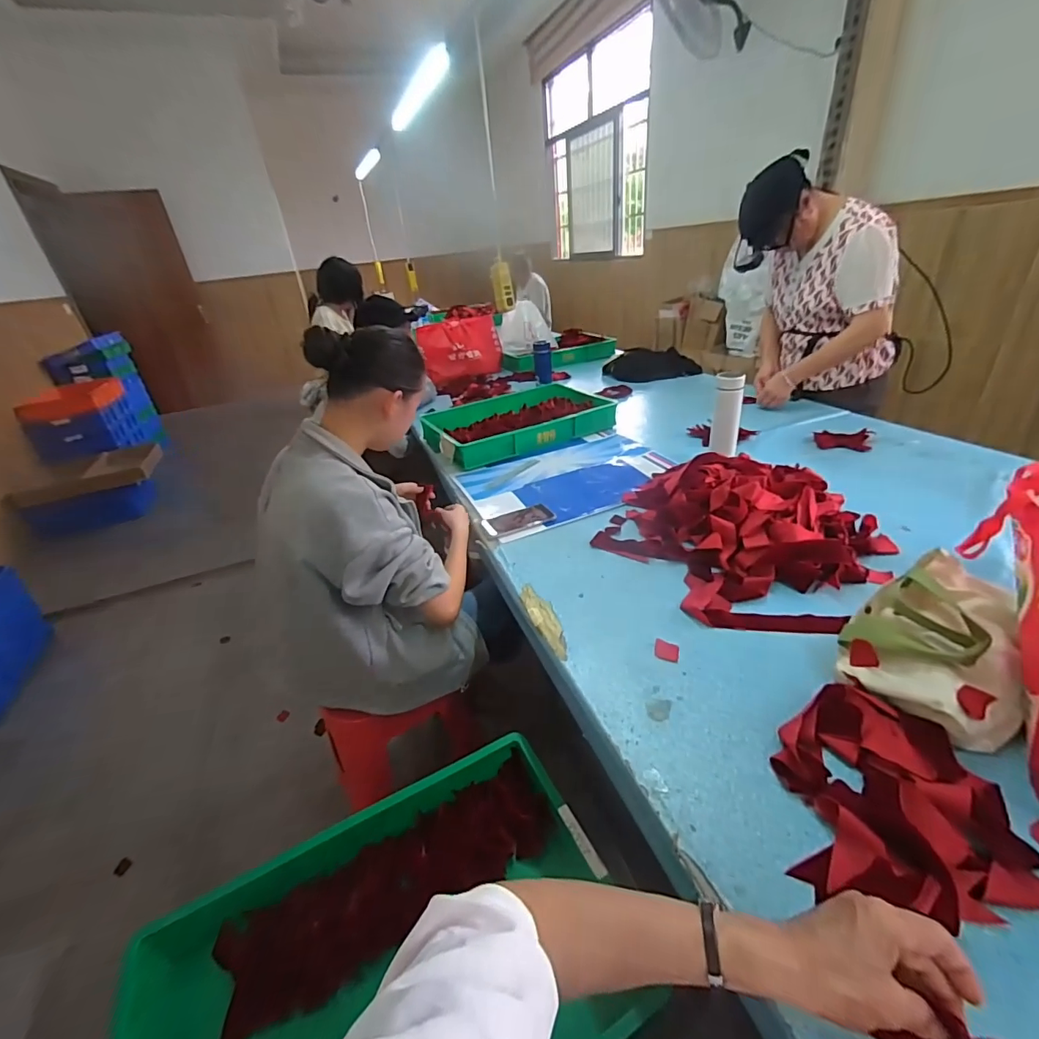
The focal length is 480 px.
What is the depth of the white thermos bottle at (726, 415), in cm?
119.9
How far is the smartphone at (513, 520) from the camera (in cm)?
106.6
